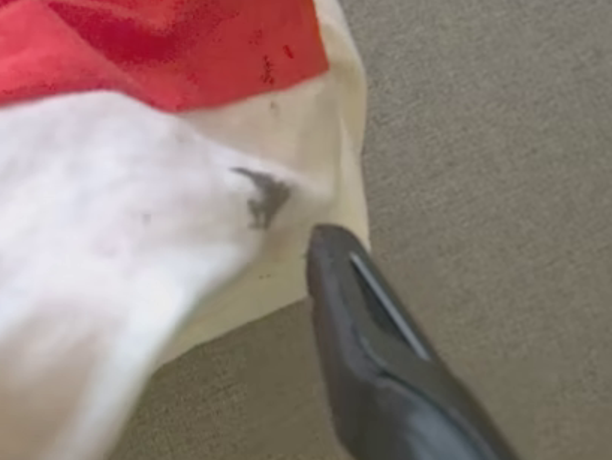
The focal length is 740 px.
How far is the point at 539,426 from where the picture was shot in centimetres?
29.3

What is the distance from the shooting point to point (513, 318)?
0.295 meters

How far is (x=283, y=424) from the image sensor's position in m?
0.255

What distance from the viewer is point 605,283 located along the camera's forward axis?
0.314 metres

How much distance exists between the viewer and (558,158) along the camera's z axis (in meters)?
0.315

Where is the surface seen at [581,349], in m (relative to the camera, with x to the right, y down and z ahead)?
(0.097, 0.042, 0.305)

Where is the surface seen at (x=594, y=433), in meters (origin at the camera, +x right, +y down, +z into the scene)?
(0.100, 0.071, 0.302)

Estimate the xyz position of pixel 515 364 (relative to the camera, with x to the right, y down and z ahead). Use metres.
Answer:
(0.072, 0.046, 0.292)

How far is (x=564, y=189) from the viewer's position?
0.314 m

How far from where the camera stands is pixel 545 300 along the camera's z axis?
0.302 m

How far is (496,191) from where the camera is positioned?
301 mm

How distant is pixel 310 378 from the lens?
26.1 cm
